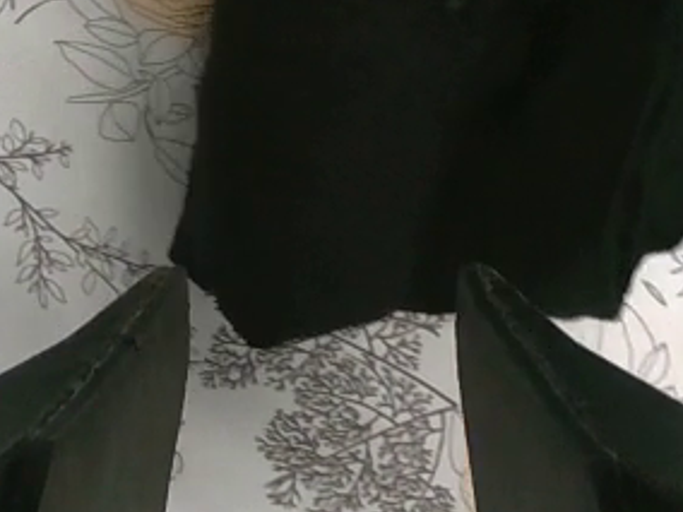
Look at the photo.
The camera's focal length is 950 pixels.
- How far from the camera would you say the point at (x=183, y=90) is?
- It's 20.3 cm away.
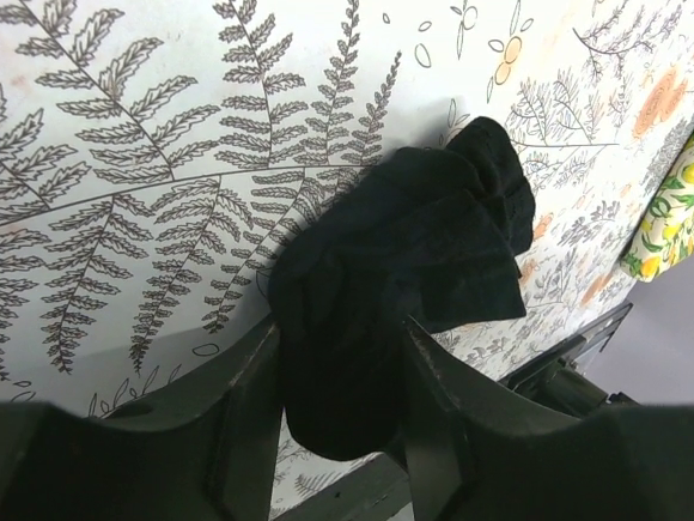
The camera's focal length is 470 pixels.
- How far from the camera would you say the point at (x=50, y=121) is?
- It's 8.1 cm away.
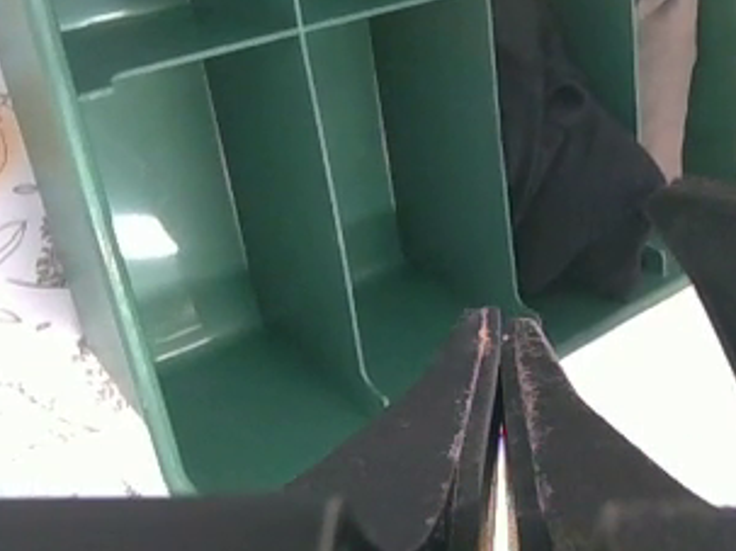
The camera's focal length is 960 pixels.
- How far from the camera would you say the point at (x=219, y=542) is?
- It's 3.5 cm away.
